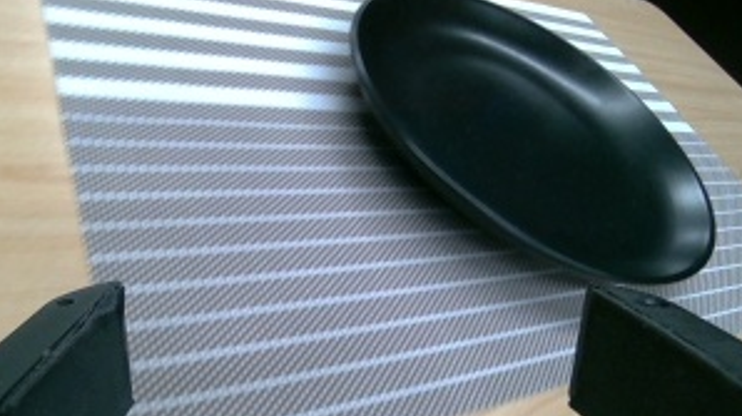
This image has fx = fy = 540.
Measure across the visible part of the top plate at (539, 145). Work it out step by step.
Real size ≈ 21.0 cm
Edges: (357, 16), (706, 261)
Size in pixels = √((706 - 357)² + (261 - 16)²) = 426 px
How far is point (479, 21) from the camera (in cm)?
32.7
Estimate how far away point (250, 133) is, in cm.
23.0
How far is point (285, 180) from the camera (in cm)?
22.2
